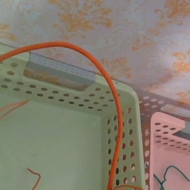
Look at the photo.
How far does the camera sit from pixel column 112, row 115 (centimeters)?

35.5

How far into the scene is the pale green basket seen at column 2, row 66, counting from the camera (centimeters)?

27.4

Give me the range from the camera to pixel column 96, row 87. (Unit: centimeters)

31.4

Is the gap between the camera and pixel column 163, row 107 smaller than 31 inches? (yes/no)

Yes.

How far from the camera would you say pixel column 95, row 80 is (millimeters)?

304

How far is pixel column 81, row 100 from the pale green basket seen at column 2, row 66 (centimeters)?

10.9

